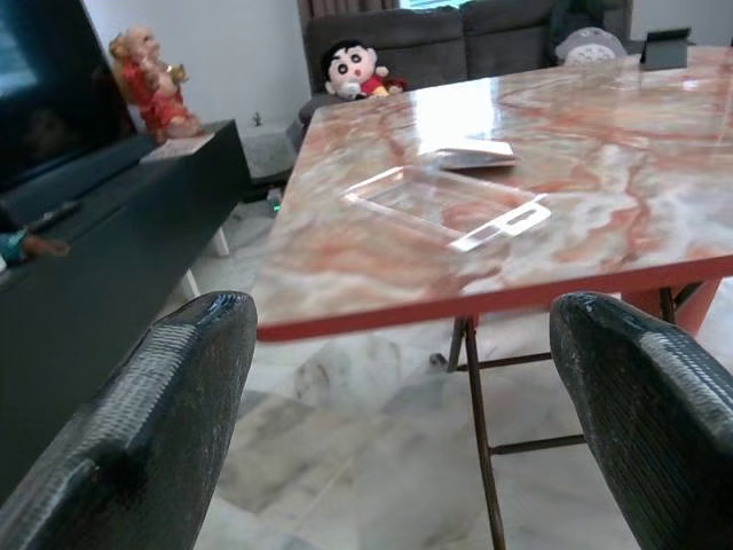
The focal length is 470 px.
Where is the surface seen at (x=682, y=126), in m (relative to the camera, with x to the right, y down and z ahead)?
(0.406, -0.190, 0.605)

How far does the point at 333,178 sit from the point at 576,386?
1.808 feet

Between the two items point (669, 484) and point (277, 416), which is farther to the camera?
point (277, 416)

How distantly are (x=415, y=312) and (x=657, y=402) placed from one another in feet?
0.93

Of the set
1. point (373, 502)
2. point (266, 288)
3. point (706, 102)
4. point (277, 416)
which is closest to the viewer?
point (266, 288)

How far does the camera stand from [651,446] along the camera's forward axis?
0.219 feet

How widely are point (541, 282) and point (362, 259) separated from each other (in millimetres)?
148

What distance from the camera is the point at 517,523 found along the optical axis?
89.4 cm

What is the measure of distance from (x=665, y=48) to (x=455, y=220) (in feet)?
2.48

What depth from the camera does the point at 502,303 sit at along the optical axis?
1.127ft

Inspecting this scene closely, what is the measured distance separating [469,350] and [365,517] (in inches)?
15.87

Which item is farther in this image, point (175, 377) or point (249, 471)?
point (249, 471)

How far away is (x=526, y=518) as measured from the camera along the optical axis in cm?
89.9

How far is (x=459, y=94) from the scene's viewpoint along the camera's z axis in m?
1.04

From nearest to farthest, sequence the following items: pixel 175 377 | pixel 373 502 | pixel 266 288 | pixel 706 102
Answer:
1. pixel 175 377
2. pixel 266 288
3. pixel 706 102
4. pixel 373 502

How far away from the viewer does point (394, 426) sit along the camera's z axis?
3.696 ft

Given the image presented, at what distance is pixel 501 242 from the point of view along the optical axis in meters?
0.39

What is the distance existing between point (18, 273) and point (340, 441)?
0.76 metres

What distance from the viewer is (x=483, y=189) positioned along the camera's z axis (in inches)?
19.66

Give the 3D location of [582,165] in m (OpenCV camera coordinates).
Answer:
(0.240, -0.121, 0.526)

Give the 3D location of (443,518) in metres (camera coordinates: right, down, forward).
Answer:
(0.145, 0.483, 0.912)

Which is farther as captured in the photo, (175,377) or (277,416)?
(277,416)

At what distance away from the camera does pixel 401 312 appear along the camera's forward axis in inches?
13.64
